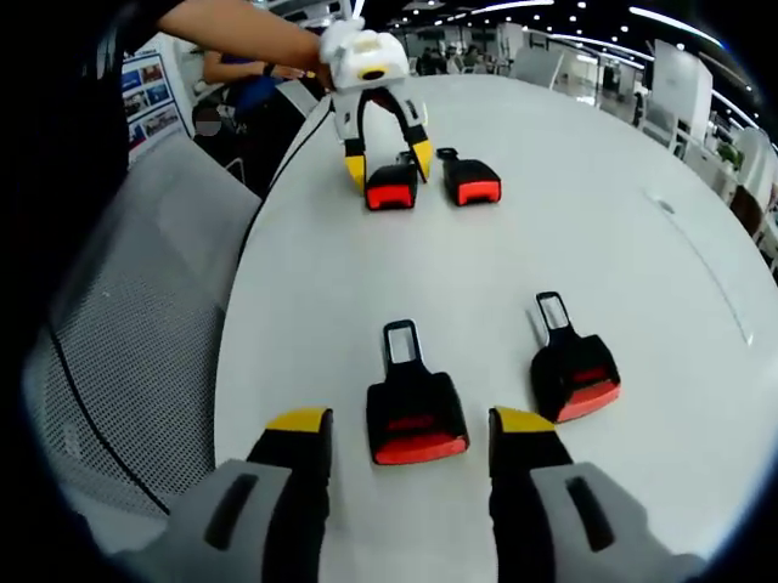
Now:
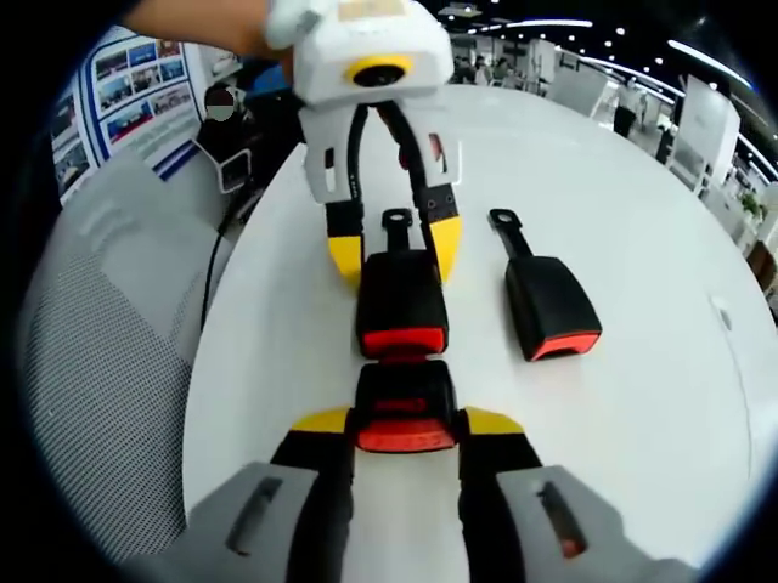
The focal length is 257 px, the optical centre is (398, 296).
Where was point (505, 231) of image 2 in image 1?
[446, 157]
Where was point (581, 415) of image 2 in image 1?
[505, 233]
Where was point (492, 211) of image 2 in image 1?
[439, 150]
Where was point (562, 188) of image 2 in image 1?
[498, 134]
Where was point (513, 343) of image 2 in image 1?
[450, 203]
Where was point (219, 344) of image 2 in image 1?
[262, 242]
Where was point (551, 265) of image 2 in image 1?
[470, 162]
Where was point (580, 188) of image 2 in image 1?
[516, 133]
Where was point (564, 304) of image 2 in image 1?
[475, 173]
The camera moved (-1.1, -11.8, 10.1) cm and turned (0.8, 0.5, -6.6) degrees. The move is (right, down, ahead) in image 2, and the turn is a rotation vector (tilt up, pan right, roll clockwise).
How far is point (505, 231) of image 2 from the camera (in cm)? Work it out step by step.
Match in image 1: (446, 157)
Lens distortion: too large to triangulate
Depth by eye ≈ 21.0 cm
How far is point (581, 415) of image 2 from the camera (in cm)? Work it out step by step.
Match in image 1: (505, 233)
Lens distortion: too large to triangulate
Depth by eye ≈ 11.6 cm
